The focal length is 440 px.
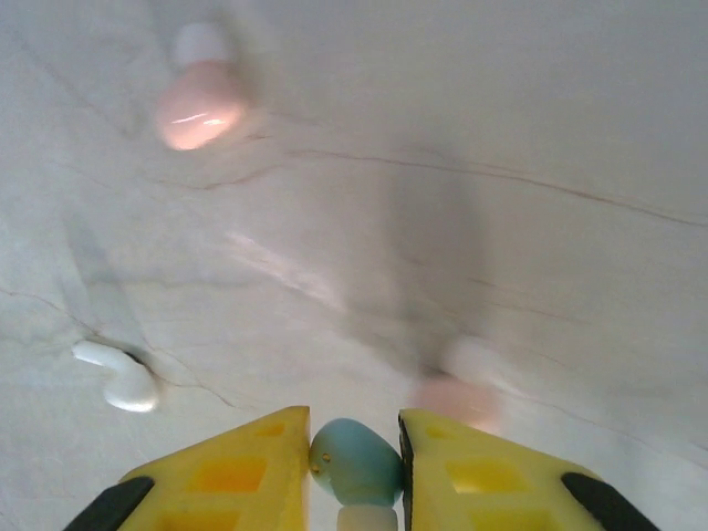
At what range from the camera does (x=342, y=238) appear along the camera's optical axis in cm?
10.8

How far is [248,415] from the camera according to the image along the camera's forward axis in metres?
0.135

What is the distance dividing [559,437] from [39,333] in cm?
16.8

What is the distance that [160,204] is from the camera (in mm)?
120

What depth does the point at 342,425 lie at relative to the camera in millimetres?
89

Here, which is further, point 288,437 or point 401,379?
point 401,379

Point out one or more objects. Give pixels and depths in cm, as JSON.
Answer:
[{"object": "pale blue earbud", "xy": [354, 459], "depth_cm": 7.9}]

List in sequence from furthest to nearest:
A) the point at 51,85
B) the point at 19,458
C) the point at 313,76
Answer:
the point at 19,458 > the point at 51,85 > the point at 313,76

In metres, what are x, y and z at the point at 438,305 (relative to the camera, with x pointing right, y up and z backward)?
(0.022, -0.010, -0.106)

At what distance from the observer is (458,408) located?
10.0 cm

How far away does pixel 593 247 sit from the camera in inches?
3.64

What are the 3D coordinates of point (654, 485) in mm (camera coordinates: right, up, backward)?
(75, -53, -105)

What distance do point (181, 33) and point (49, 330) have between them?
0.363 feet

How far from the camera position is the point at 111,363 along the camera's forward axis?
138 mm

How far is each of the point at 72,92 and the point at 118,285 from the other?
56 millimetres

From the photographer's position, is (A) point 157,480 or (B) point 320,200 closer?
(A) point 157,480

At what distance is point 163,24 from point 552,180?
97 mm

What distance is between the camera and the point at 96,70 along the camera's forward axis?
112 millimetres
